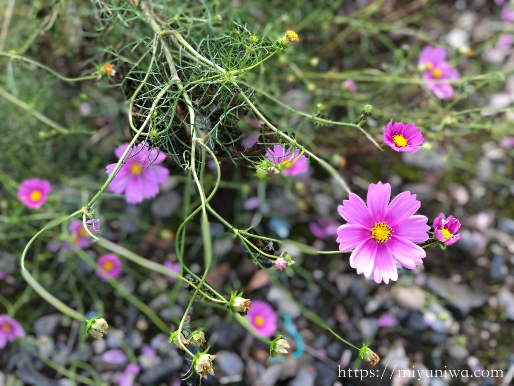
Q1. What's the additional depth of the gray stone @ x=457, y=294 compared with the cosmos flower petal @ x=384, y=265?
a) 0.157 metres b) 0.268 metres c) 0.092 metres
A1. a)

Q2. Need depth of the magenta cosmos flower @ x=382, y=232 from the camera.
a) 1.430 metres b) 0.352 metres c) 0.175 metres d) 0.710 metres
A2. b)

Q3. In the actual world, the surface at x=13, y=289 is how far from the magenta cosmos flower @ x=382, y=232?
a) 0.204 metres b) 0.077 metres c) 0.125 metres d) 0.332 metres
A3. d)

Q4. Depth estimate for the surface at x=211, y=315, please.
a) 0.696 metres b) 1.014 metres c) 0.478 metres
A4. c)

